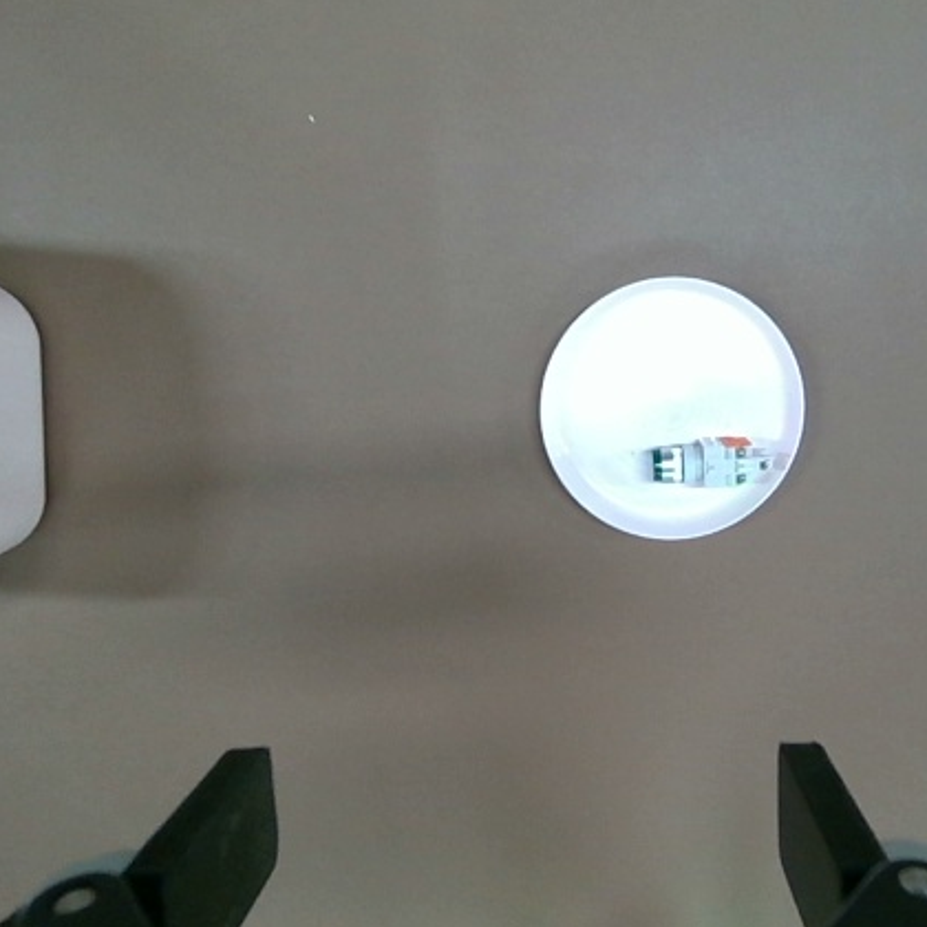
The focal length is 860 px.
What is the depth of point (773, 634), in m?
0.641
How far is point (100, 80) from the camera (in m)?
0.584
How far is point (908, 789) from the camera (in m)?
0.660
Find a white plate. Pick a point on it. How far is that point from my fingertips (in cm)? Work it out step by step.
Where the fingertips would meet: pixel (526, 760), depth ≈ 16.4 cm
White plate: pixel (674, 358), depth ≈ 60.7 cm
Forward = object depth - fingertip depth = 60.7 - 16.4 = 44.3 cm
Right of the fingertips ≈ 7.5 cm
Down from the fingertips ≈ -12.4 cm
Straight-line distance = √(forward² + right² + down²) = √(44.3² + 7.5² + (-12.4)²) = 46.6 cm
